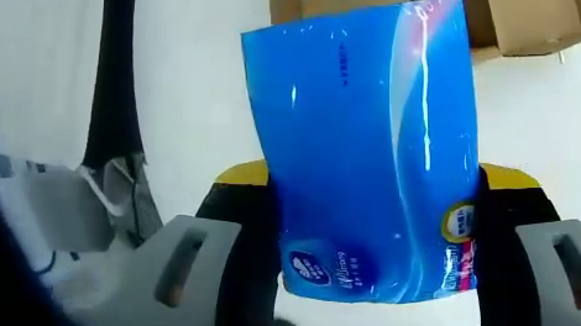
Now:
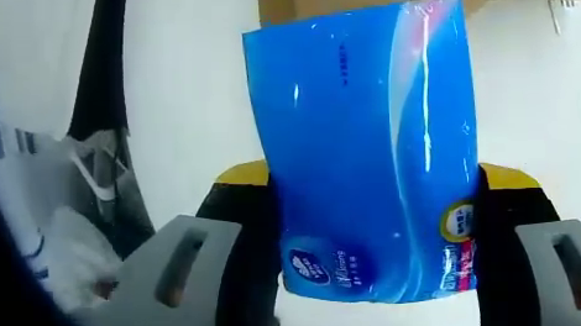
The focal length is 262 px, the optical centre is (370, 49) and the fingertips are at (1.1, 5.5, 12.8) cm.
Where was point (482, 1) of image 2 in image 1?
[493, 56]
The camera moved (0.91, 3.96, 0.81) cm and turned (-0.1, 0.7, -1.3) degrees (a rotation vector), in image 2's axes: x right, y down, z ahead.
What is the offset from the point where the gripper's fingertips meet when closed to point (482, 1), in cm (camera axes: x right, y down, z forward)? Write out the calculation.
Same point in image 1: (493, 56)
Lens distortion: too large to triangulate
Depth by eye: about 16.2 cm
Right of the camera: about 7.5 cm
Down from the camera: about -3.2 cm
From the fingertips = (right, down, depth) - fingertips = (7.5, -3.2, 16.2) - (1.1, 5.5, 12.8) = (6.4, -8.7, 3.4) cm
Would closing now pinch that exact spot? no
